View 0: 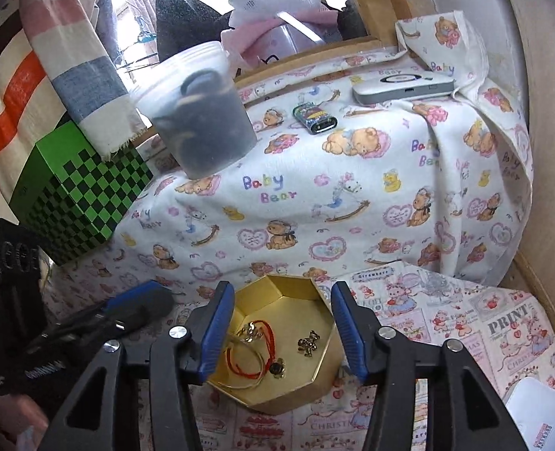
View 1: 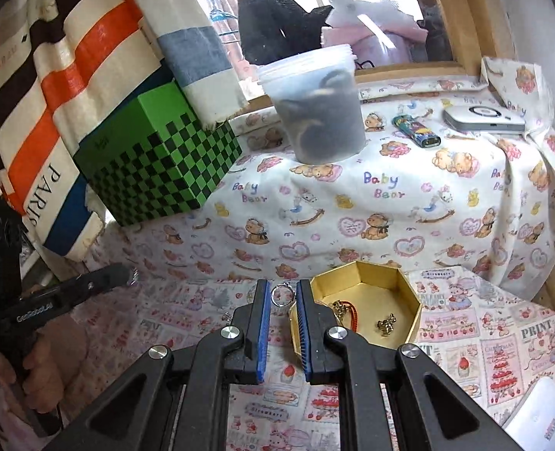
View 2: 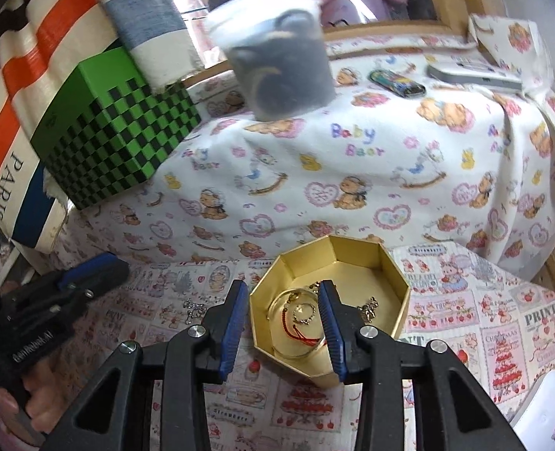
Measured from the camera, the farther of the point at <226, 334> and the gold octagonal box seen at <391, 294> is the gold octagonal box seen at <391, 294>.
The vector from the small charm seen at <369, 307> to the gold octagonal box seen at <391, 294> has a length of 1.1 inches.
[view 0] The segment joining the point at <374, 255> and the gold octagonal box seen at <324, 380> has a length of 5.3 inches.
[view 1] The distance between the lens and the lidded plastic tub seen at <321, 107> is 7.1 inches.
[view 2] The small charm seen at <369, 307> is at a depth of 6.8 inches.
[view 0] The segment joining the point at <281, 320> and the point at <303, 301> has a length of 1.2 inches.
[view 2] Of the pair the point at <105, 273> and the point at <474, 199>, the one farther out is the point at <474, 199>.
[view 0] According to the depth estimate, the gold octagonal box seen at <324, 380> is 5.5 inches from the camera.
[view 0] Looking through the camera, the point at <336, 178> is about 6.5 inches away.
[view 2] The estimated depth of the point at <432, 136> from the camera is 5.3 inches.
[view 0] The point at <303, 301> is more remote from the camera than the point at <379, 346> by 6.2 inches.
